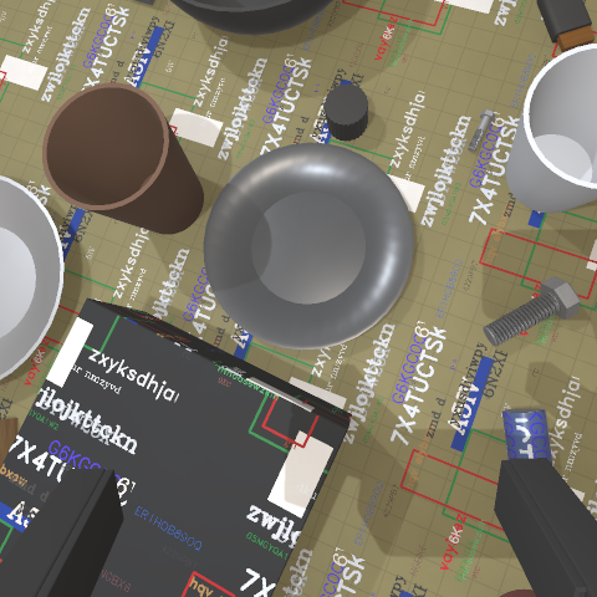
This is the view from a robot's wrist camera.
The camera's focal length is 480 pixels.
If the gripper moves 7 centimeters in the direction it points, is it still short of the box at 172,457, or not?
Yes

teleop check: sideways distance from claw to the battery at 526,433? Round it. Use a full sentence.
Centering the tool tip on the battery at 526,433 calls for a sideways translation of 14 centimeters right.

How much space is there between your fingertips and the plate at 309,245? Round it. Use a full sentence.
The separation between the fingertips and the plate at 309,245 measures 25 centimeters.

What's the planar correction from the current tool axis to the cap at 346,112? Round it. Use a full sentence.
The alignment correction needed for the cap at 346,112 in the tool frame is 3 centimeters right and 9 centimeters up.

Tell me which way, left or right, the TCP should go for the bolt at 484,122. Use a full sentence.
The lateral correction needed for the bolt at 484,122 is to the right.

